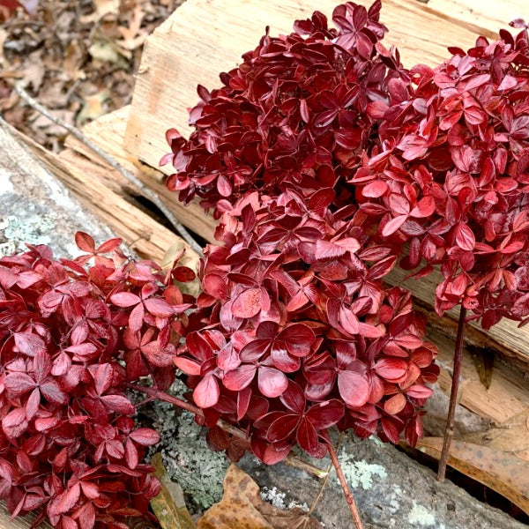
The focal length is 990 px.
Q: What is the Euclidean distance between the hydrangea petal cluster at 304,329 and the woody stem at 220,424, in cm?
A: about 9.4 centimeters
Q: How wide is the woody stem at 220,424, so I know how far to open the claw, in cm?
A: about 0.4 centimeters
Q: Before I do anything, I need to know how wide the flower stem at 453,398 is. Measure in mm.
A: about 5 millimeters
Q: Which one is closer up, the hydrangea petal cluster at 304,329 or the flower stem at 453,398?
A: the hydrangea petal cluster
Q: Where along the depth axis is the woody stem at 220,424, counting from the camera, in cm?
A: about 60.3 centimeters
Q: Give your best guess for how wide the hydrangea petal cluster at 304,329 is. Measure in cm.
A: about 15.2 centimeters
